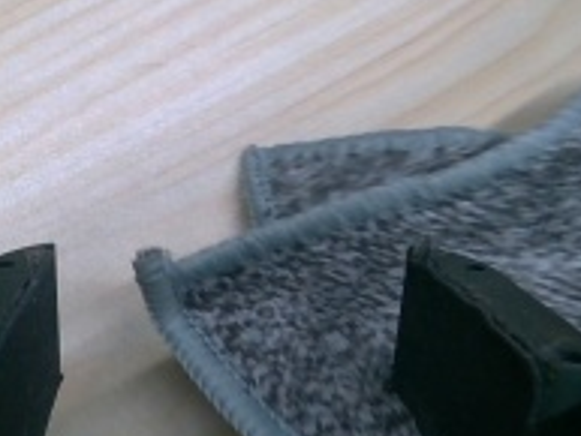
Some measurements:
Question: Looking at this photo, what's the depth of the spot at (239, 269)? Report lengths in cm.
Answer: 10.6 cm

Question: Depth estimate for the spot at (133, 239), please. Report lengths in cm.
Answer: 12.4 cm

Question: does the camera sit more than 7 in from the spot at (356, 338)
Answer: no

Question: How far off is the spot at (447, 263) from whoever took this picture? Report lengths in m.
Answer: 0.094 m

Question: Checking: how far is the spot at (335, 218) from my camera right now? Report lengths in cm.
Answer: 11.5 cm

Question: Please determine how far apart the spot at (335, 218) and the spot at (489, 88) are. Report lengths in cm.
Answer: 6.7 cm

